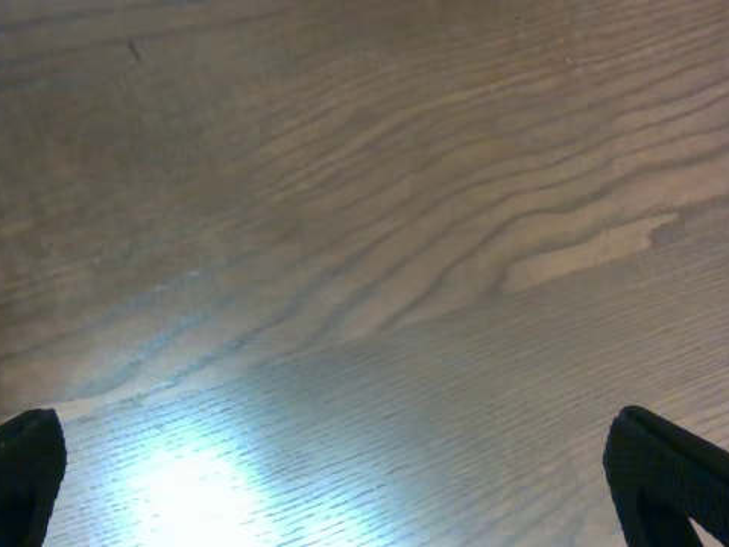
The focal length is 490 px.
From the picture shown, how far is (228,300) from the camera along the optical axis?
284 mm

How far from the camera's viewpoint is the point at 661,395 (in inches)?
13.04

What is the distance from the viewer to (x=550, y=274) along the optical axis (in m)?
0.312

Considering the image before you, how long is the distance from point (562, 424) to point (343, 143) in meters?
0.225

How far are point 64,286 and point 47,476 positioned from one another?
0.215m

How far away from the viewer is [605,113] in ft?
1.007

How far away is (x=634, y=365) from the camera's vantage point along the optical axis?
0.326 metres

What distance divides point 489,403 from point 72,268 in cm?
26.2

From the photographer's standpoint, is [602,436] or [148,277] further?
[602,436]

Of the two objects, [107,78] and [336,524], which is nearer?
[107,78]

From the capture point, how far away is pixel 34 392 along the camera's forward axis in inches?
10.71

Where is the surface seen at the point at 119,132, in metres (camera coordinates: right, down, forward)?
(-0.136, -0.078, 0.266)

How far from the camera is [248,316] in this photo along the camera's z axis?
0.286 metres

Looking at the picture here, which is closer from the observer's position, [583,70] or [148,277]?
[148,277]

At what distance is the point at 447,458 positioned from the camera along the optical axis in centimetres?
31.4

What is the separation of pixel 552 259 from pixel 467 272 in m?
0.055

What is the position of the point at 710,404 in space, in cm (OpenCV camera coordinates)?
(23.0, 8.8, 33.7)

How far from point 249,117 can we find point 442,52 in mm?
119

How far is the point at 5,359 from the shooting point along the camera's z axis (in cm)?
26.8

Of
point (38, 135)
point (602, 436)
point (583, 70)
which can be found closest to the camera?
point (38, 135)

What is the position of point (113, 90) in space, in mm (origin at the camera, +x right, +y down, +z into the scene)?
(-139, -101, 263)

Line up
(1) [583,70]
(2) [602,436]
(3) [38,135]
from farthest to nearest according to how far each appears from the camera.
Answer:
(2) [602,436]
(1) [583,70]
(3) [38,135]

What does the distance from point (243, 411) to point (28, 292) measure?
0.139 meters
